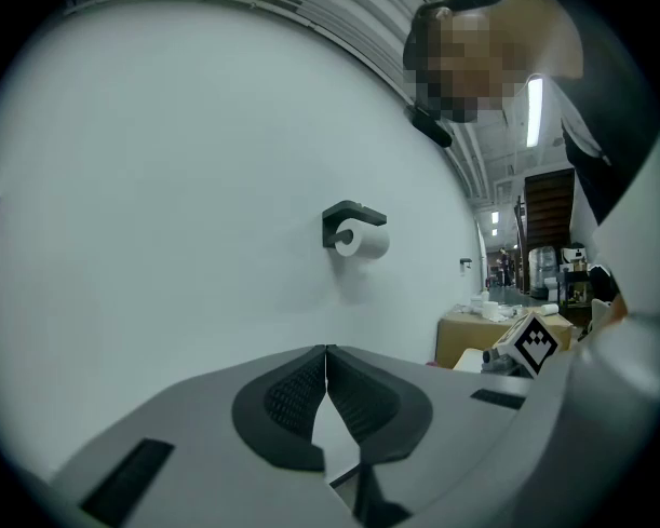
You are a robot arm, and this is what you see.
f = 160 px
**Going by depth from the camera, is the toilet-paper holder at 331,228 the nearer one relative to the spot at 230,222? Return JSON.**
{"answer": false}

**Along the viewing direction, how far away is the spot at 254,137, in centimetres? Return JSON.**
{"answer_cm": 33.2}

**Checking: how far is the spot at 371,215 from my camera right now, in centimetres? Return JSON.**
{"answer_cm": 41.3}

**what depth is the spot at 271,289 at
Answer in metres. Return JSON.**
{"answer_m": 0.337}

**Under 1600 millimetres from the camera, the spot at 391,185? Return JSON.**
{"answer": true}

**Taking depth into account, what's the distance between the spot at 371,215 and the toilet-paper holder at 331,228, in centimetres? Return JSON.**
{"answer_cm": 11.2}

